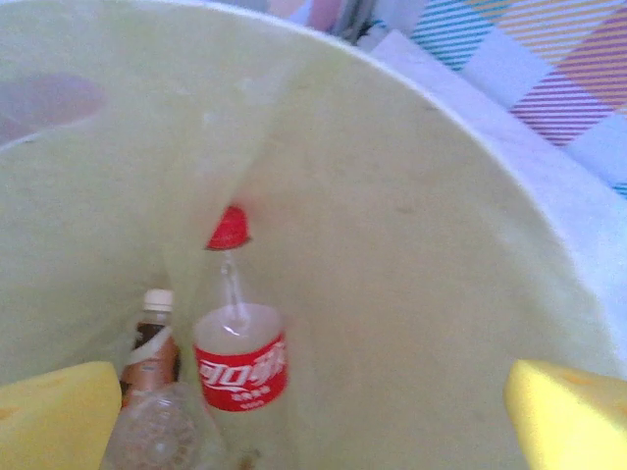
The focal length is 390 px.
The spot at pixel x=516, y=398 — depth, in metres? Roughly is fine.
Roughly 0.09 metres.

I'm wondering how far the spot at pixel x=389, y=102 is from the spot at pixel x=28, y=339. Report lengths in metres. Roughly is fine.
It comes to 0.23 metres.

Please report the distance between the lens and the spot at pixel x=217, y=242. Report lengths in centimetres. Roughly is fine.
It's roughly 22 centimetres from the lens.

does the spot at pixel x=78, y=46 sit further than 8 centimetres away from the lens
yes

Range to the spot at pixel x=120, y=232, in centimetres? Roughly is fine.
About 22 centimetres from the camera.

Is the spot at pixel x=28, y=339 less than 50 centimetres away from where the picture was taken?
yes

